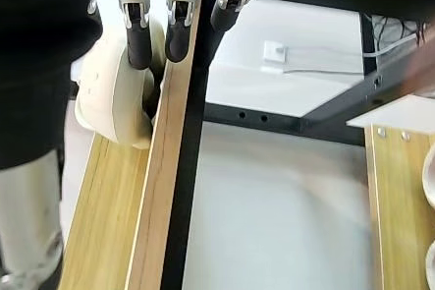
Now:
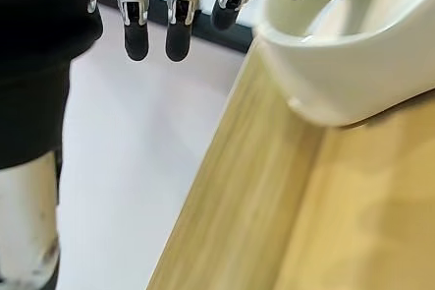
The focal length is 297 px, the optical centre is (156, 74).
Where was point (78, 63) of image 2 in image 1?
out of view
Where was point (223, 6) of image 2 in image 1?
on the gripper
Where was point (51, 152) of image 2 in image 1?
on the gripper
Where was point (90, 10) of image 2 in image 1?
on the gripper
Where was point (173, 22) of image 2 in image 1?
on the gripper
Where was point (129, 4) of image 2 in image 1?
on the gripper
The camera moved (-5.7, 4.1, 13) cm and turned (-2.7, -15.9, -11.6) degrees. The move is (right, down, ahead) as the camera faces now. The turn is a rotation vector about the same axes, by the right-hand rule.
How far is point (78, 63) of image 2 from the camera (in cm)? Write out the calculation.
Same point in image 1: out of view, so can't triangulate
Depth ≈ 36.6 cm
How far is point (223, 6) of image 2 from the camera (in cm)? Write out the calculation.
Same point in image 1: it moves with the camera, so can't triangulate
Depth ≈ 13.2 cm
